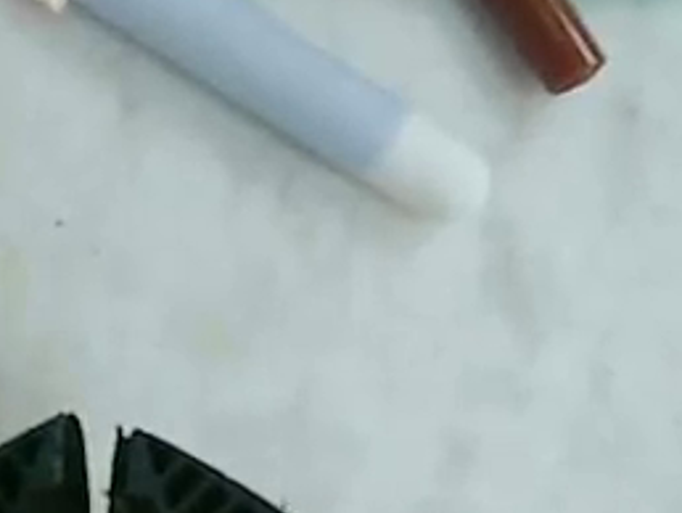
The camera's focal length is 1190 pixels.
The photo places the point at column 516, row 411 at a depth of 15.9 centimeters.
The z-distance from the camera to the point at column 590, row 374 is 16.3 centimeters.
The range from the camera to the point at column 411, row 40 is 17.1 centimeters.
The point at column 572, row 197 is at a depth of 17.0 centimeters.
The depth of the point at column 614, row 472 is 16.0 centimeters.
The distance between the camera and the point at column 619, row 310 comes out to 16.7 centimeters.
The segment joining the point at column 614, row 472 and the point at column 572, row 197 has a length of 3.8 centimeters.
